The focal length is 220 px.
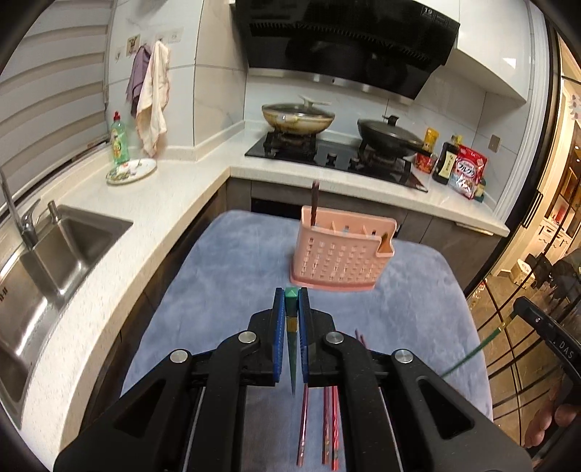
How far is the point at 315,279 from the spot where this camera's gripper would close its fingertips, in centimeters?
30.8

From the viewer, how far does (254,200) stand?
81.8 cm

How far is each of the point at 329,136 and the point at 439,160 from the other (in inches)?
24.40

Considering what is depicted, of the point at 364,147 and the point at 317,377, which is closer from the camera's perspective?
the point at 317,377

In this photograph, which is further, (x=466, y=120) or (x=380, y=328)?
(x=466, y=120)

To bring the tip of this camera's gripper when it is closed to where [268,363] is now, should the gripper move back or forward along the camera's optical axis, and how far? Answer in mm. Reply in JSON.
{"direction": "back", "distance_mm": 63}

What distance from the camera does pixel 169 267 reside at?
45.5 centimetres

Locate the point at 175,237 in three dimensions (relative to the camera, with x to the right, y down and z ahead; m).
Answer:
(-0.262, 0.005, 0.459)

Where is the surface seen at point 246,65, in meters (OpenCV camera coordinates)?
(-0.243, -0.916, 0.931)

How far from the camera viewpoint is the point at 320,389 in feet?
0.921

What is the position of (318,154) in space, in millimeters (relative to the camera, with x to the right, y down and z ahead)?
(115, -346, 909)

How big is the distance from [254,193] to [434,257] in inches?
25.40

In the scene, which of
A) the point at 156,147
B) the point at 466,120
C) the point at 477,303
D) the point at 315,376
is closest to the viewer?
the point at 315,376

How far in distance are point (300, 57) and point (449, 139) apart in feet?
3.273

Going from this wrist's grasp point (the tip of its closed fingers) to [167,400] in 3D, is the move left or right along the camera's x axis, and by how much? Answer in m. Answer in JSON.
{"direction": "left", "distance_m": 0.034}

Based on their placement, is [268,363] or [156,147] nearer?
[268,363]

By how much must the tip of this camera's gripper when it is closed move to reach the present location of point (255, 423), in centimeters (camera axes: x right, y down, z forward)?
(-5.1, 22.8, 9.7)

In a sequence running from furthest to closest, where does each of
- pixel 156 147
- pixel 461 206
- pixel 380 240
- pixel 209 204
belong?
pixel 461 206, pixel 156 147, pixel 209 204, pixel 380 240

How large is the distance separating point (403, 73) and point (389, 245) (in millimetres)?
942

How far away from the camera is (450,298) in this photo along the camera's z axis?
0.448 meters

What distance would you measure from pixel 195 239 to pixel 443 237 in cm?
95.2

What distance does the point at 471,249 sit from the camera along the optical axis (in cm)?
82.7

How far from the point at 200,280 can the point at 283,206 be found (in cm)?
47.6

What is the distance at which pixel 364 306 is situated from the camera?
418 millimetres

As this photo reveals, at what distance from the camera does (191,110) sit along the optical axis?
618 mm

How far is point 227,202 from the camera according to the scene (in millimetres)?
832

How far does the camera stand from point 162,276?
17.15 inches
